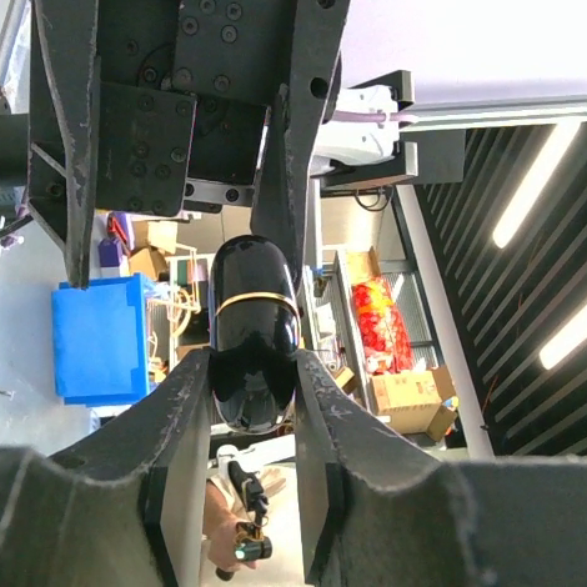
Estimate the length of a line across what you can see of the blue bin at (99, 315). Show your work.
True size ≈ 15.1 cm
Edge pixels: (101, 280), (101, 405)
Apparent size = 405 - 280 = 125 px
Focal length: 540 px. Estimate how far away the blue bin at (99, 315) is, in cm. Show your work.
Distance from the camera = focal length · true size / apparent size = 540 · 15.1 / 125 = 65.2 cm
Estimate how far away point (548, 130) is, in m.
3.206
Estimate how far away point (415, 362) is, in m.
4.277
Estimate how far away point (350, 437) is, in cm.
8.5
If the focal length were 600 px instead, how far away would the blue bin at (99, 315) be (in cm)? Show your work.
Distance from the camera = focal length · true size / apparent size = 600 · 15.1 / 125 = 72.5 cm
